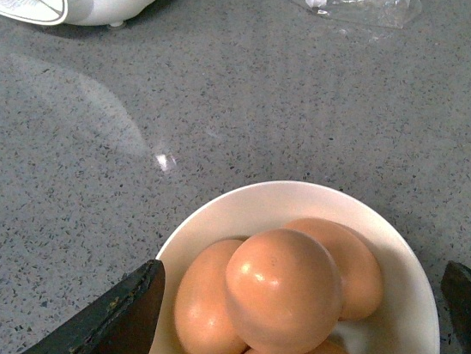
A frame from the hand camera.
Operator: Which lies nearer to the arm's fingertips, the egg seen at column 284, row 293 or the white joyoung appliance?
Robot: the egg
